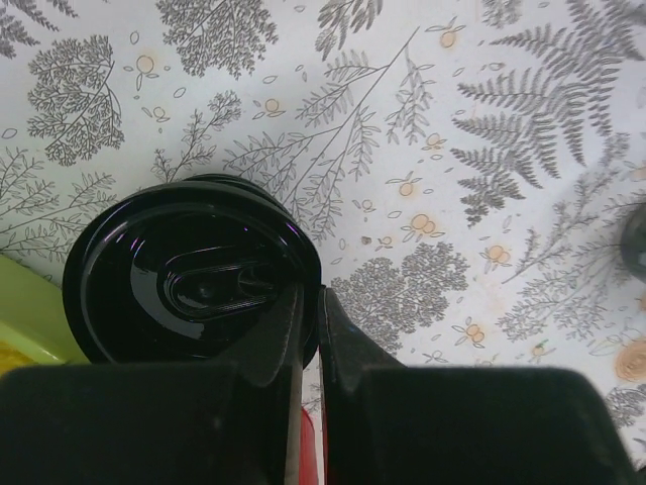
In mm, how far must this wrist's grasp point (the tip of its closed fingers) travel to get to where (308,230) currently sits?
110

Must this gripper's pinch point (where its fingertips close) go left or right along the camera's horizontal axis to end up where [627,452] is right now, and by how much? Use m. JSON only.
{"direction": "right", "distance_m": 0.025}

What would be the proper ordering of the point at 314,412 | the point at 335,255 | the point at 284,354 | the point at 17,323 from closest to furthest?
the point at 284,354 → the point at 17,323 → the point at 335,255 → the point at 314,412

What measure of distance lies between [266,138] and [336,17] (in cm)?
7.6

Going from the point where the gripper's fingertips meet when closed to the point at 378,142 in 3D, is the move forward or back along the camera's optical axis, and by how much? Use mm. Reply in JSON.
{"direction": "forward", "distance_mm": 91}

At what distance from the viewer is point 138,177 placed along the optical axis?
0.236 meters

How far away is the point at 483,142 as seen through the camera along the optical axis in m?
0.245

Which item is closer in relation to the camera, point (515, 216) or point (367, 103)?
point (367, 103)

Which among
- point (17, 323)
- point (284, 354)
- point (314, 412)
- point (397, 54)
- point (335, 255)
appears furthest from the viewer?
point (314, 412)

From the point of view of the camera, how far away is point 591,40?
230 millimetres

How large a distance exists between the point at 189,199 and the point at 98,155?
0.464 ft

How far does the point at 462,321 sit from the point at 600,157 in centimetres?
14.1

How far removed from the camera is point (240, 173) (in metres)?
0.240

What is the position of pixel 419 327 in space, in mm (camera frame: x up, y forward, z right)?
(-59, 286, 75)

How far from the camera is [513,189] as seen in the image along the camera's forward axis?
0.842ft

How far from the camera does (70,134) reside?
225 millimetres

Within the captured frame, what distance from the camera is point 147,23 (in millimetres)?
210

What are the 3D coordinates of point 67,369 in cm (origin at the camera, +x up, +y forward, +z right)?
(-1.1, 3.4, -2.1)

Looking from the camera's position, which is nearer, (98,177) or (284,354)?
(284,354)

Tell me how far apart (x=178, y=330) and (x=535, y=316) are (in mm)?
254

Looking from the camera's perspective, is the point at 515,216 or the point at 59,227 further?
the point at 515,216

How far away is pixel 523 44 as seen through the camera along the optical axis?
0.228 m

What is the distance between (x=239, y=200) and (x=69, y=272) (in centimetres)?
6.3

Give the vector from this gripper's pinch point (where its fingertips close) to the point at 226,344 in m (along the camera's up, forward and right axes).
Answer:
(-0.023, 0.016, -0.036)

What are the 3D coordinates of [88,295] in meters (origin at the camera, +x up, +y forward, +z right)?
(-0.017, 0.137, -0.079)

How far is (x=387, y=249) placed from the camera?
264 millimetres

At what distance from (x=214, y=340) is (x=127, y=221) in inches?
2.49
